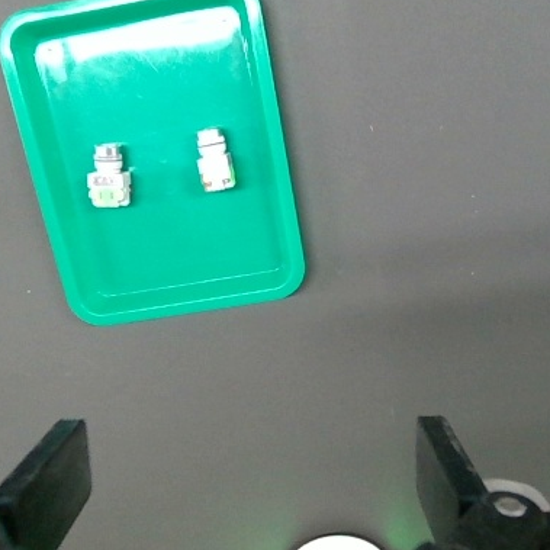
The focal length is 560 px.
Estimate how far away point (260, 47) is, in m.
0.539
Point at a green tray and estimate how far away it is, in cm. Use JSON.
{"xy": [138, 68], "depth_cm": 57.8}
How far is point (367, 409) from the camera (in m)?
0.666
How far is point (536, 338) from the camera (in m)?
0.638
